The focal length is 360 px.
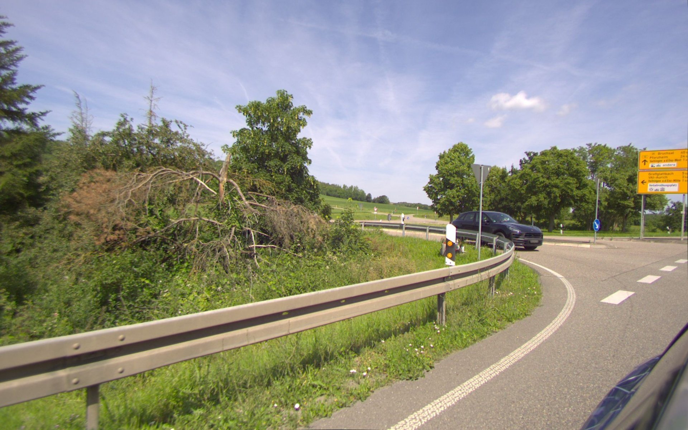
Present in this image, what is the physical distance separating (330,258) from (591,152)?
73434 millimetres

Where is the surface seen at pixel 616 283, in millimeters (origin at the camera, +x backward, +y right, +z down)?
(-7713, 6001, 1516)

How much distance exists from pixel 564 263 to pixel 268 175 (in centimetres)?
1181

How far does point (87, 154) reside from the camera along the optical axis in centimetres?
1241

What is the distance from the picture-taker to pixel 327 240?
42.2ft

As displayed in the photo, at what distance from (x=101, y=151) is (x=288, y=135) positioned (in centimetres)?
789

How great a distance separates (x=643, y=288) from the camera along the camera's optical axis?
23.7 ft

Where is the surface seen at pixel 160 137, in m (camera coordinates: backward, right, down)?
(-15.20, -7.65, -3.01)

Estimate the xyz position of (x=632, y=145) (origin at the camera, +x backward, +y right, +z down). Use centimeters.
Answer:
(-6154, 5070, -1093)

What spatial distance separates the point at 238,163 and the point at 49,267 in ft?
27.6

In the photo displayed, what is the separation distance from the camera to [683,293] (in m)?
6.80

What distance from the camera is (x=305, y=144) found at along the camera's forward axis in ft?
57.8

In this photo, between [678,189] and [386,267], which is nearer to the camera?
[386,267]

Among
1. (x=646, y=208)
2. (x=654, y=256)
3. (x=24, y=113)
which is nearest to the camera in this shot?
(x=654, y=256)

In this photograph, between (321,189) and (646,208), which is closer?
(321,189)

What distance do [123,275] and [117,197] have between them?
243 centimetres

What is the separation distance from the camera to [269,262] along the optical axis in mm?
13017

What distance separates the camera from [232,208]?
12.8 m

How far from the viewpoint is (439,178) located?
55460mm

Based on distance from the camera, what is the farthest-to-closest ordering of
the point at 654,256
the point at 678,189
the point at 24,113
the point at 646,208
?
1. the point at 646,208
2. the point at 678,189
3. the point at 24,113
4. the point at 654,256

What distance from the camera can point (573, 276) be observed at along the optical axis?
859 cm

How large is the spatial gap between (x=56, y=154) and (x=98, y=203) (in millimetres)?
7561

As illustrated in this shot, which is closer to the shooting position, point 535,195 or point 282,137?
point 282,137
